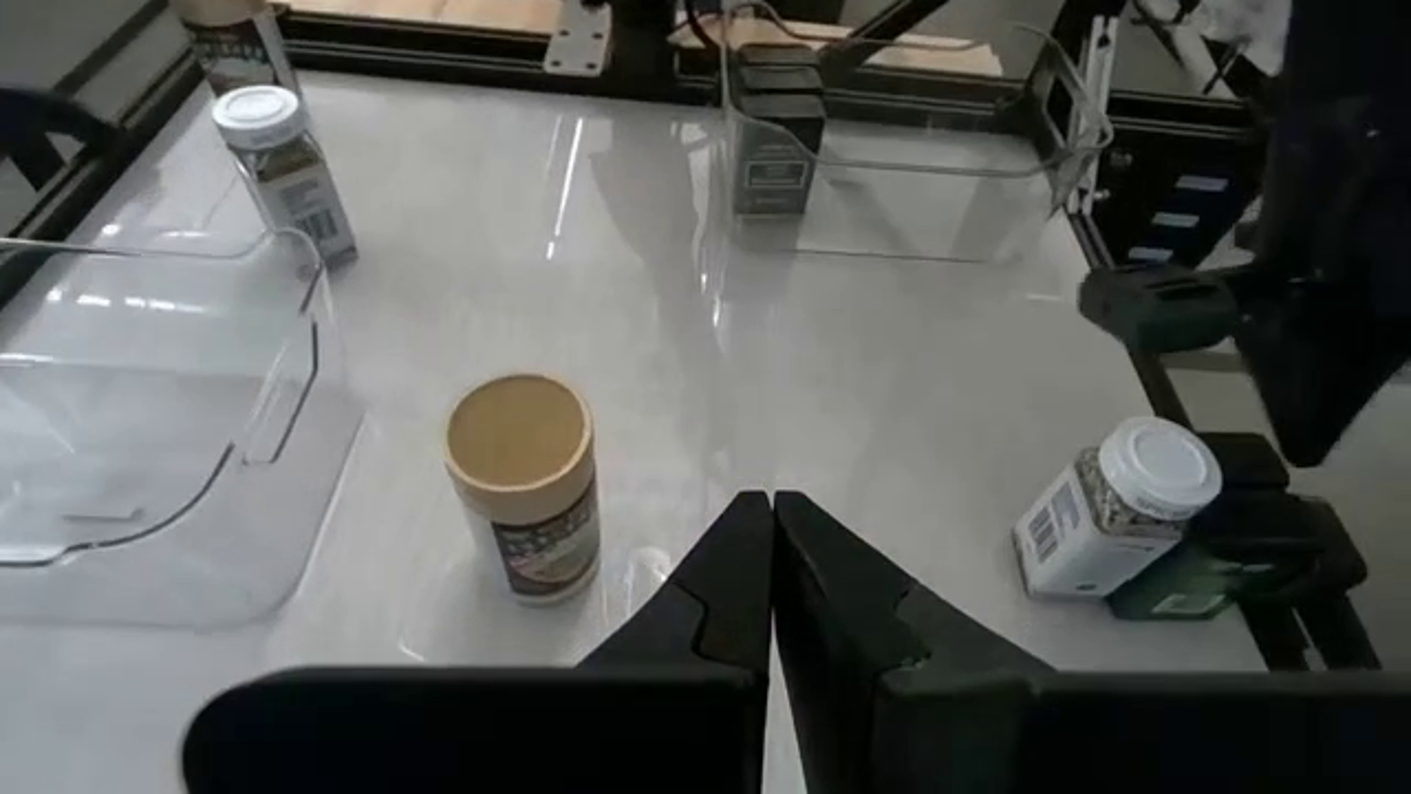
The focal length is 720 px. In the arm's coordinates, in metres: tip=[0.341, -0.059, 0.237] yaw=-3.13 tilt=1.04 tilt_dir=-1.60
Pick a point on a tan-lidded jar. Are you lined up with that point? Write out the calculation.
Tan-lidded jar: at (525, 486)
Spot straight below the gripper: below the image
Error right in the image ~ -0.069 m
Error up in the image ~ 0.090 m
Image right, in the arm's axes = (cos(yaw), sin(yaw)) = (cos(-3.13), sin(-3.13)) = (-1.000, -0.012)
Image up, in the arm's axes = (-sin(yaw), cos(yaw)) = (0.012, -1.000)
Move = error right * image right + error up * image up = -0.069 * (-1.000, -0.012) + 0.090 * (0.012, -1.000) = (0.070, -0.089) m
Goal = tip + move = (0.341, -0.059) + (0.070, -0.089) = (0.411, -0.148) m
Distance to move = sqrt(0.070**2 + (-0.089)**2) = 0.113 m
Lined up (within 0.02 m)? 0.113 >= 0.02, so no
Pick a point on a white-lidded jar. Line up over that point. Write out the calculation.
White-lidded jar: at (1114, 508)
Spot straight below the gripper: below the image
Error right in the image ~ 0.169 m
Error up in the image ~ 0.100 m
Image right, in the arm's axes = (cos(yaw), sin(yaw)) = (cos(-3.13), sin(-3.13)) = (-1.000, -0.012)
Image up, in the arm's axes = (-sin(yaw), cos(yaw)) = (0.012, -1.000)
Move = error right * image right + error up * image up = 0.169 * (-1.000, -0.012) + 0.100 * (0.012, -1.000) = (-0.168, -0.102) m
Goal = tip + move = (0.341, -0.059) + (-0.168, -0.102) = (0.173, -0.161) m
Distance to move = sqrt((-0.168)**2 + (-0.102)**2) = 0.197 m
Lined up before moving (within 0.02 m)? 0.197 >= 0.02, so no
